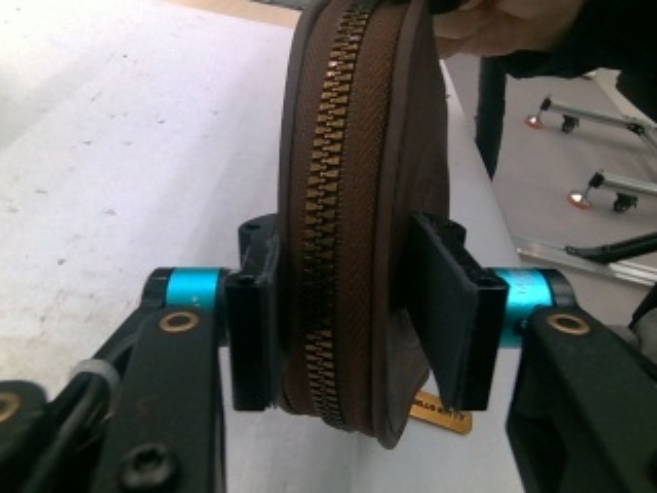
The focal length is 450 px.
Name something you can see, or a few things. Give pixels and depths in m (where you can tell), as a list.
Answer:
- pouch [356, 206]: 0.087 m
- small yellow label [438, 407]

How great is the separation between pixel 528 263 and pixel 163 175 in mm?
1154

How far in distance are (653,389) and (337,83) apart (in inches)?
2.76

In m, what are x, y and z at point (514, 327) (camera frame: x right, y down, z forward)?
(0.034, 0.015, 0.084)

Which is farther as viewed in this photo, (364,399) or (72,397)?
(364,399)

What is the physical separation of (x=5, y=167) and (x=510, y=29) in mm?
249

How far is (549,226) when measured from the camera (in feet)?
4.426

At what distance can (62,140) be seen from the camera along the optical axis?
0.216m

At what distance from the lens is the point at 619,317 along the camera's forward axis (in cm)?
112.2

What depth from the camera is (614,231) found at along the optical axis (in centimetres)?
140.3

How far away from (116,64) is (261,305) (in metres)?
0.280

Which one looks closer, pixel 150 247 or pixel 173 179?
pixel 150 247

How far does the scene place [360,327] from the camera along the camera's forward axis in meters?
0.090

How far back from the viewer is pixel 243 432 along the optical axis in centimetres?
13.4

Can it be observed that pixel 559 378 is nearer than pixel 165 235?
Yes

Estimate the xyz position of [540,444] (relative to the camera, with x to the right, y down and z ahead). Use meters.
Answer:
(0.034, 0.032, 0.073)

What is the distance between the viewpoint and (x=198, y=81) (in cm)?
29.2

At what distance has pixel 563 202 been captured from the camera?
1.471 meters
